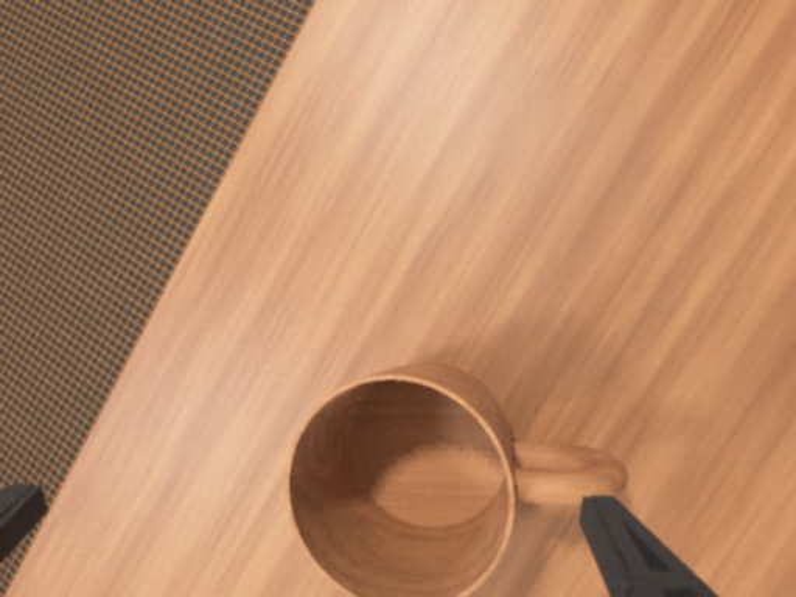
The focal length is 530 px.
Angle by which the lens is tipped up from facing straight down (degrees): 13
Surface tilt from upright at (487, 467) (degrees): 90
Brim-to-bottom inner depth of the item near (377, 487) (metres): 0.06
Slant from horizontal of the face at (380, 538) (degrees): 88
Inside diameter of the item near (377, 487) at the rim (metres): 0.07
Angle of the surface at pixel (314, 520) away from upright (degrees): 1
